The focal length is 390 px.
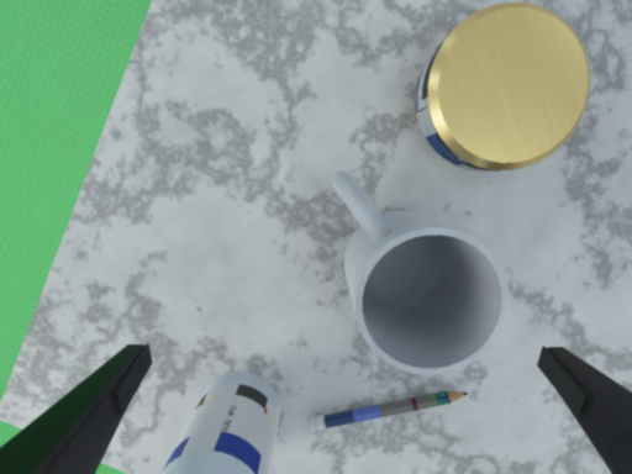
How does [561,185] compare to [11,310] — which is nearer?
[561,185]

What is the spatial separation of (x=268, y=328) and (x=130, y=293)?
0.10 m

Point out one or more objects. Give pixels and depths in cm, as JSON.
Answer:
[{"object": "mug", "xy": [420, 286], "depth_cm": 25.0}, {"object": "pencil", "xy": [383, 410], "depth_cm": 25.9}, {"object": "can", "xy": [504, 88], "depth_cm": 20.1}]

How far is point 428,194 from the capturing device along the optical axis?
0.802 feet

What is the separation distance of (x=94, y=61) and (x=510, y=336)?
1.28 m

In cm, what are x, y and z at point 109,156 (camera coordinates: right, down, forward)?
(-13.0, -5.1, 24.3)

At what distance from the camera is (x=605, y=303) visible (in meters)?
0.25

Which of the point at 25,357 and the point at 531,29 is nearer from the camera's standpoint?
the point at 531,29

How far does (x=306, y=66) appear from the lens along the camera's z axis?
0.766ft

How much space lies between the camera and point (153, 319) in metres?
0.26

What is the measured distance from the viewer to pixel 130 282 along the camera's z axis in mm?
256

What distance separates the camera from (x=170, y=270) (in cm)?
25.4

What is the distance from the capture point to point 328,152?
241mm

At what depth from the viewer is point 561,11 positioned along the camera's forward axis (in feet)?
0.74

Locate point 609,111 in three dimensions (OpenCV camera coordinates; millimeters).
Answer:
(178, -76, 235)

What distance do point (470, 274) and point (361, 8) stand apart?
0.544 feet

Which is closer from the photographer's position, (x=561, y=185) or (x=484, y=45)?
(x=484, y=45)
